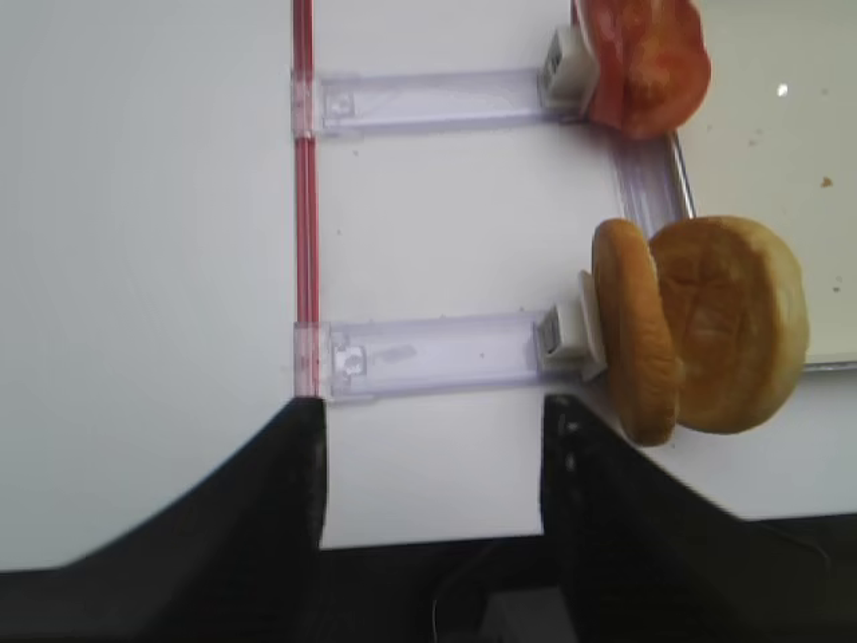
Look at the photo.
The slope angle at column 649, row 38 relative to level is 35°.
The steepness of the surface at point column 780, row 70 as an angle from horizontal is 1°.
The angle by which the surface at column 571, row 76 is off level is 89°.
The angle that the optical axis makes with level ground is 74°.
